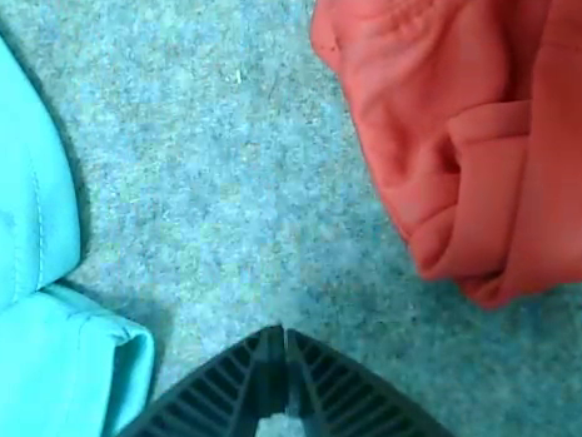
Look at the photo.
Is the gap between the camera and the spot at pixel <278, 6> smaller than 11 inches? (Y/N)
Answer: Y
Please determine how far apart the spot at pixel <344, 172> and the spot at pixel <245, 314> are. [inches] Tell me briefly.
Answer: Somewhere around 1.8 inches.
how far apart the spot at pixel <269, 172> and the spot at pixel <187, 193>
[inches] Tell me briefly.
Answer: Somewhere around 0.9 inches.
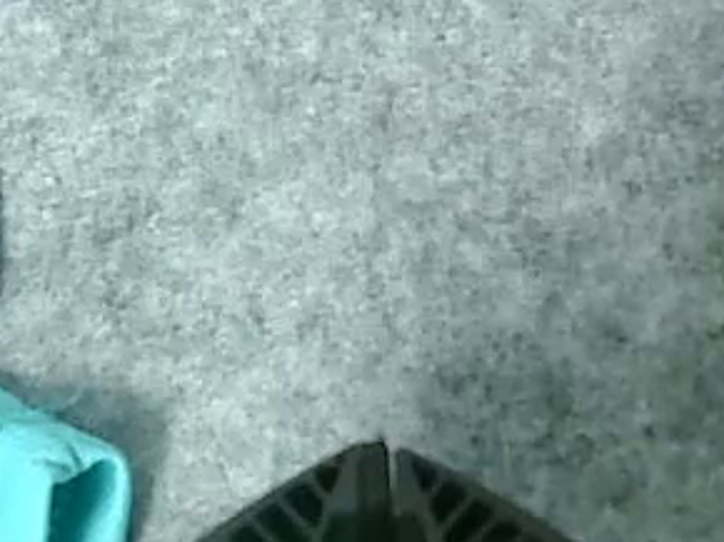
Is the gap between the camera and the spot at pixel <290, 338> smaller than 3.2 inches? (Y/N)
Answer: N
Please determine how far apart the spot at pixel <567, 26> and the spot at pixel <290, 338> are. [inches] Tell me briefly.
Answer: Somewhere around 2.2 inches.
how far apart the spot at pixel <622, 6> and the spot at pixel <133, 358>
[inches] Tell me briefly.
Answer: Somewhere around 3.2 inches.
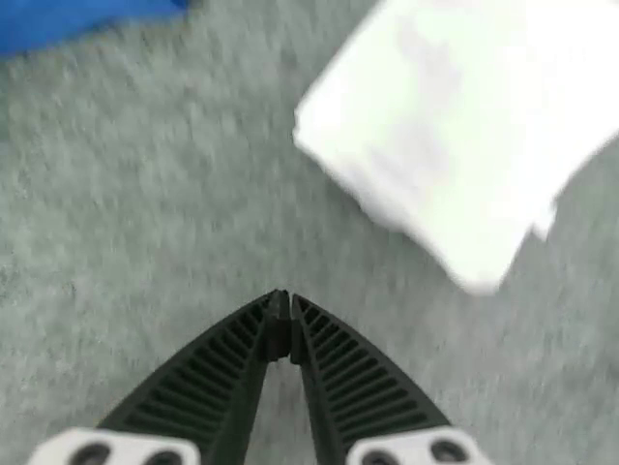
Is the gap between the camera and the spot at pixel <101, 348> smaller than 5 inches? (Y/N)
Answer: N
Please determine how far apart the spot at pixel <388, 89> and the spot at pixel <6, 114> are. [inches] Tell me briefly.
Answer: Somewhere around 7.5 inches.
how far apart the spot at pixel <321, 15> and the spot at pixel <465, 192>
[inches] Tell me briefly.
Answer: Somewhere around 4.7 inches.
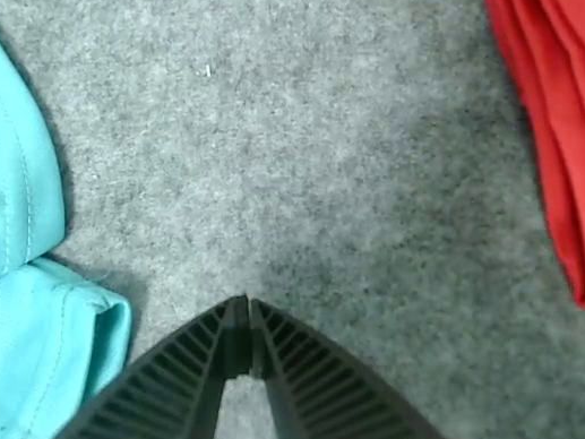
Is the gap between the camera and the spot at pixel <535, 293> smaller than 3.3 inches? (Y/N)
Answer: N
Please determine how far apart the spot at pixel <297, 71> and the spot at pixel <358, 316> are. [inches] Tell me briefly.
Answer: Somewhere around 3.0 inches.
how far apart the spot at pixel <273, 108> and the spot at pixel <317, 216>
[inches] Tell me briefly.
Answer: Somewhere around 1.4 inches.
